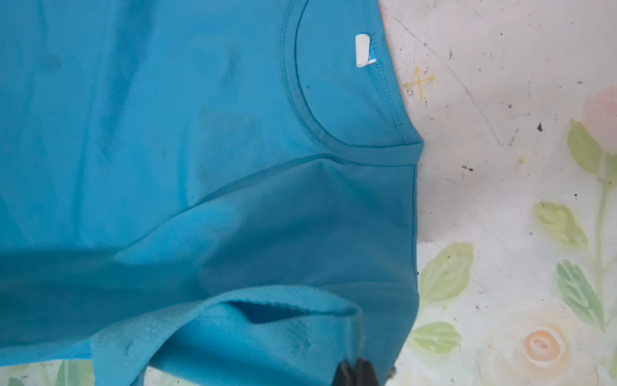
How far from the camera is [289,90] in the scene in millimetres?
278

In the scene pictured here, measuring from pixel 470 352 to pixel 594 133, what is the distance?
0.175m

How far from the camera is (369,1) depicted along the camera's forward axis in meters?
0.266

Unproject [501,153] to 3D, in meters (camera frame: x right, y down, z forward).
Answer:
(0.147, -0.027, 0.230)

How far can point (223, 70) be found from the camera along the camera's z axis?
0.300m

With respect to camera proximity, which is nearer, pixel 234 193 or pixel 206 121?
pixel 234 193

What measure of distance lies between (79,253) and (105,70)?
0.157 meters

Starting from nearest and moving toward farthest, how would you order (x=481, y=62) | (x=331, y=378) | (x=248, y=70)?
(x=331, y=378)
(x=481, y=62)
(x=248, y=70)

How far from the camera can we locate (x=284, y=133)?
276mm

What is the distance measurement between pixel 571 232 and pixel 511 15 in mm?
160

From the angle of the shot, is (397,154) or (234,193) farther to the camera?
(234,193)

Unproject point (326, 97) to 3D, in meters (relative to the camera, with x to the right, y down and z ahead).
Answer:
(0.016, -0.073, 0.270)

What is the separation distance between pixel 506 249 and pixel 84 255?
1.185 ft

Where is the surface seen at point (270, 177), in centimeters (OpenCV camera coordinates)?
(-2.8, -1.1, 26.7)

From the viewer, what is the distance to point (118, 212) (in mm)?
322

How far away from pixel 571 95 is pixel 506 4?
0.273 feet

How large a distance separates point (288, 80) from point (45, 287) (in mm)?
280

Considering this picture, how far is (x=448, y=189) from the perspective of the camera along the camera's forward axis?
0.786ft

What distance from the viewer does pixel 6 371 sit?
0.354 metres

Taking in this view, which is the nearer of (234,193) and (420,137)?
(420,137)

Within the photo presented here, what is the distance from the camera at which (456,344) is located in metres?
0.230

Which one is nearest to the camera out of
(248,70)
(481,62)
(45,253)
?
(481,62)

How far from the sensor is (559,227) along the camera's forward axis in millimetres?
214
